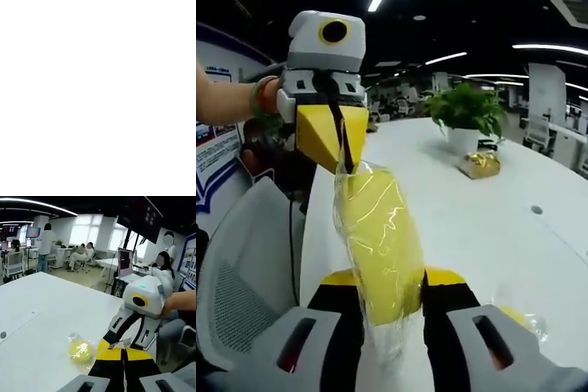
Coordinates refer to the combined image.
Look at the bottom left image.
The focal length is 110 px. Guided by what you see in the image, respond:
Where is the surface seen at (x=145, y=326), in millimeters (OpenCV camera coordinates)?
(86, 62, 182)

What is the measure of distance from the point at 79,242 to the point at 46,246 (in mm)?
2554

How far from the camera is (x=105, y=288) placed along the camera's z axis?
9.598 feet

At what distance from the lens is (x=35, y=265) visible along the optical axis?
3.88 metres

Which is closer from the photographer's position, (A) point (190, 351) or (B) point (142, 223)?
(B) point (142, 223)

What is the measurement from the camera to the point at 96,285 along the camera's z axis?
303.1cm

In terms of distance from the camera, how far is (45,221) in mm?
4707

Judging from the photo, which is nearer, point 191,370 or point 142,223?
point 191,370

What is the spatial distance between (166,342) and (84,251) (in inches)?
151.76

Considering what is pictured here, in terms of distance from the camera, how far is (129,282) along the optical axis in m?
0.81

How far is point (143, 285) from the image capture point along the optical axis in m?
0.16

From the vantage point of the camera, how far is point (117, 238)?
4332 mm

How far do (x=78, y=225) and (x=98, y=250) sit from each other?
5.961ft

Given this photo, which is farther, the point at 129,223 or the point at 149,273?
the point at 149,273

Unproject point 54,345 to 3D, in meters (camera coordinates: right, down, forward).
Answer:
(-0.173, 0.188, 0.356)

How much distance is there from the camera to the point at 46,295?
2.224 feet

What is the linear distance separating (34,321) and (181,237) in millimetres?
4992

